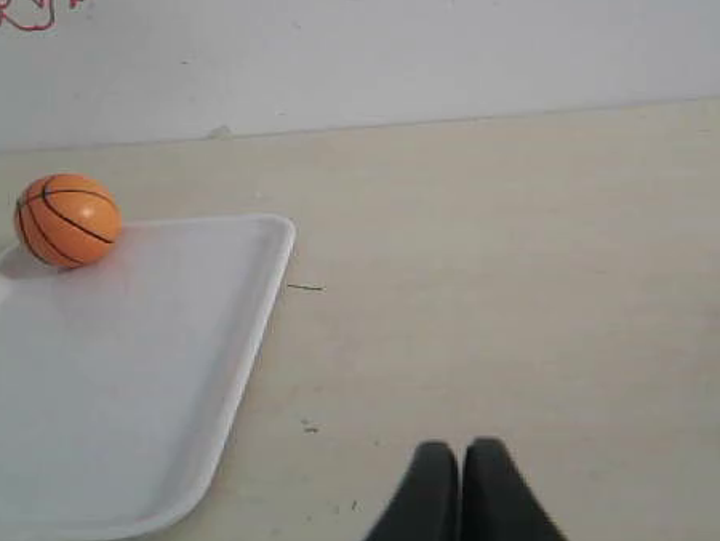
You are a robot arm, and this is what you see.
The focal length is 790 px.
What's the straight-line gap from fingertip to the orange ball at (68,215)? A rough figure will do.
18 in.
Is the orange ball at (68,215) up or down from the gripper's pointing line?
Down.
